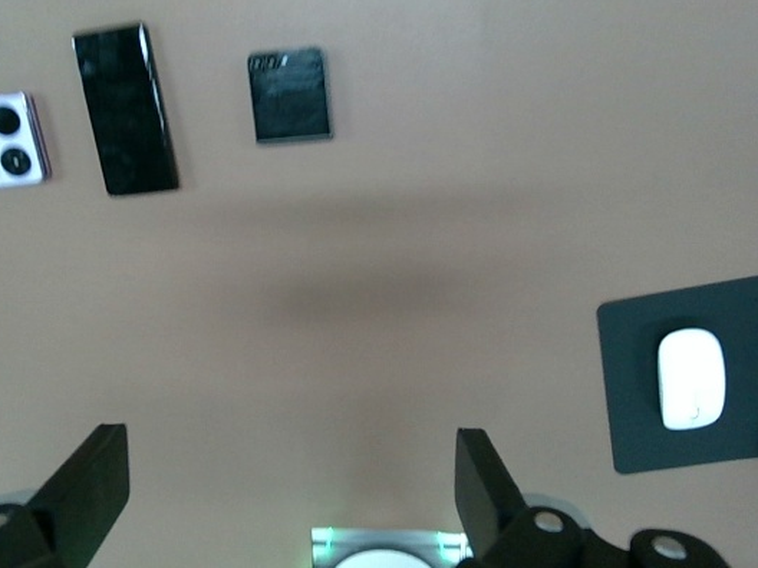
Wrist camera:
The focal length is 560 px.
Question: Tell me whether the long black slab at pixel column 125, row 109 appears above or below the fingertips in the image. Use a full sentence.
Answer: The long black slab at pixel column 125, row 109 appears above the fingertips in the image.

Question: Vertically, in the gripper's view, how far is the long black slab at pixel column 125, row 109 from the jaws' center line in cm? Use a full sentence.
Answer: Relative to where the jaws point in the wrist view, the long black slab at pixel column 125, row 109 is 14.4 centimetres up.

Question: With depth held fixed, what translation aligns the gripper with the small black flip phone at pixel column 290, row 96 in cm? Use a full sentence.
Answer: For a straight-on approach to the small black flip phone at pixel column 290, row 96, shift the end effector 2.5 centimetres left and 15.3 centimetres up.

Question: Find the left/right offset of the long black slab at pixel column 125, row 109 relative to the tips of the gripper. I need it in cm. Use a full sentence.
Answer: The left-right offset of the long black slab at pixel column 125, row 109 with respect to the end effector is 18.2 centimetres left.

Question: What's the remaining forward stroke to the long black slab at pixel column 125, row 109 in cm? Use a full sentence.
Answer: The forward offset of the long black slab at pixel column 125, row 109 from the gripper's fingertips along the tool axis is 37.2 centimetres.

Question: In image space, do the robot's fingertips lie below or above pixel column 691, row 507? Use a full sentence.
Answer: The robot's fingertips appear above pixel column 691, row 507 in the picture.

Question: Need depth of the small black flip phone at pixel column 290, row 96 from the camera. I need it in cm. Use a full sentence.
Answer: The distance from the camera to the small black flip phone at pixel column 290, row 96 is 50.9 centimetres.

